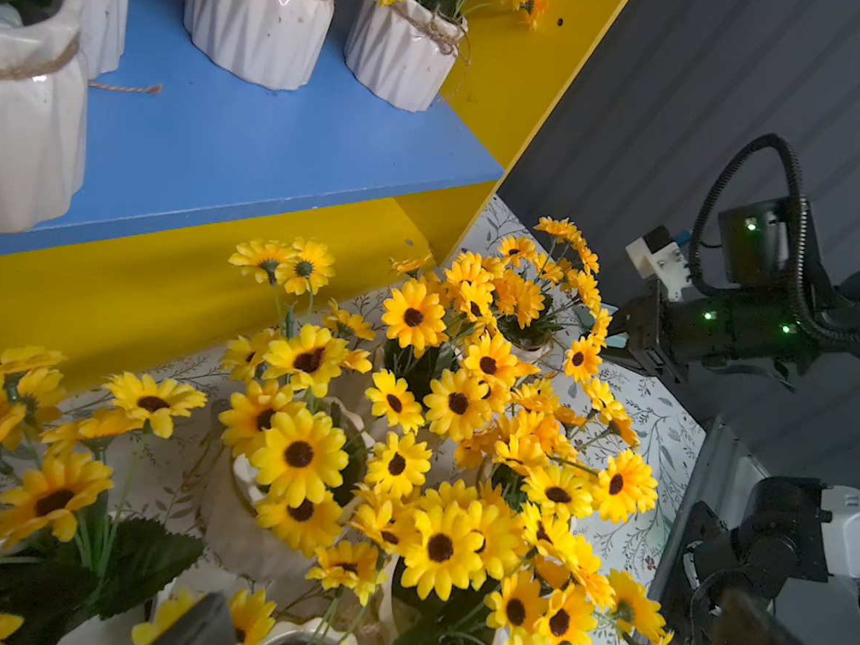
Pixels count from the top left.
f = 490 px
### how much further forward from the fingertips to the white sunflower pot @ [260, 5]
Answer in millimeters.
315 millimeters

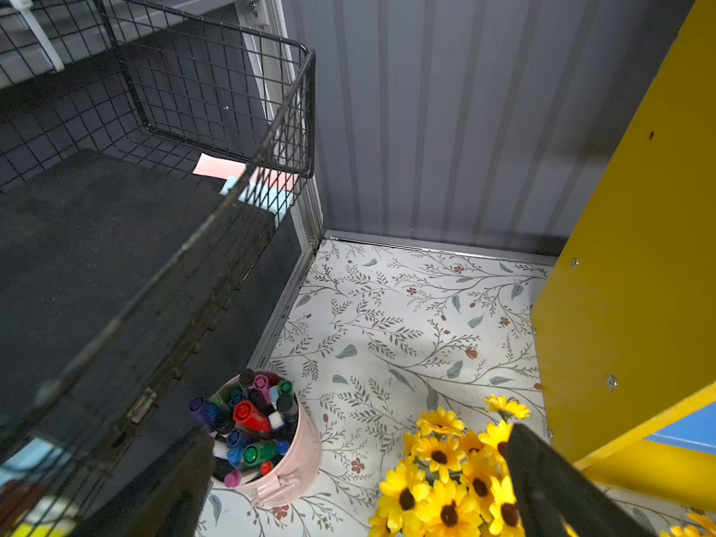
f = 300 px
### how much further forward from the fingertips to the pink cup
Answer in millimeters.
98 millimeters

